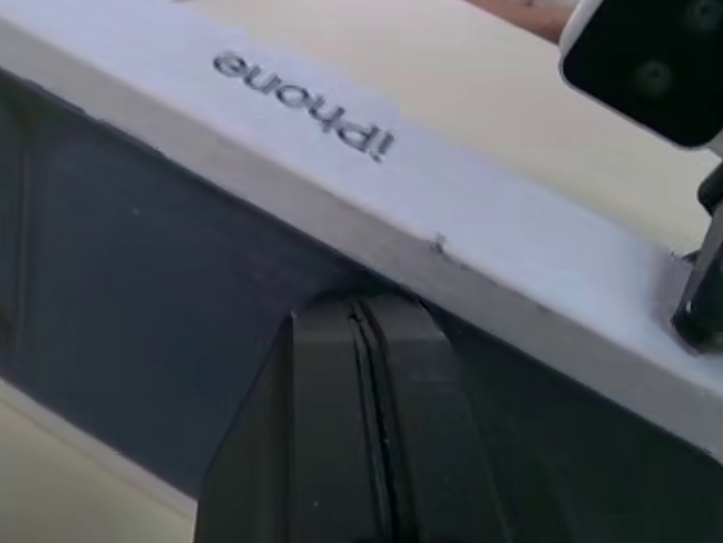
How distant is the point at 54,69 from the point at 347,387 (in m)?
0.060

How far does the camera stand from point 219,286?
10.6cm

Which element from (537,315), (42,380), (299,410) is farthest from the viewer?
(42,380)

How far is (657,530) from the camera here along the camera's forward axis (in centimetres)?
10.7

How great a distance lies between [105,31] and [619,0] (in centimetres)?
11.7

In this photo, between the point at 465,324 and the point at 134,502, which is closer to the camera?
the point at 465,324

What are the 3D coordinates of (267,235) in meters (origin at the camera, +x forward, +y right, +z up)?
(0.099, -0.013, 0.005)

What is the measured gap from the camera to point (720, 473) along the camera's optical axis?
3.89 inches

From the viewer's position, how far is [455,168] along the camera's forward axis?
0.105 m

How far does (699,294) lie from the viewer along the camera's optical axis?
95 millimetres

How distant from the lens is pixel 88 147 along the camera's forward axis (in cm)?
10.0

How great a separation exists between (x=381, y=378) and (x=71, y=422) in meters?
0.095

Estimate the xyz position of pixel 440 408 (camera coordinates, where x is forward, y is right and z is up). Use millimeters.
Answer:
(69, 7, -12)

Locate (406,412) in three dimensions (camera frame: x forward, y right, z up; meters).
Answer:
(0.068, 0.004, -0.013)

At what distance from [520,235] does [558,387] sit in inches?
0.79

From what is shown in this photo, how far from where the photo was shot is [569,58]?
0.176 meters

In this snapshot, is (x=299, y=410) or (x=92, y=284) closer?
(x=299, y=410)

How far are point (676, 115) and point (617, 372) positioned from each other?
10.4cm

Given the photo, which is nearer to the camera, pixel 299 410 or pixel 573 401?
pixel 299 410

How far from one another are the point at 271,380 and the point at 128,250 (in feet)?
0.147

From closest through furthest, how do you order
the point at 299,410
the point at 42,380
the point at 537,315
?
the point at 299,410 → the point at 537,315 → the point at 42,380

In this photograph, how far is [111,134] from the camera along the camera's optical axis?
0.098 m

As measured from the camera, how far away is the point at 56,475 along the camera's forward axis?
0.145m
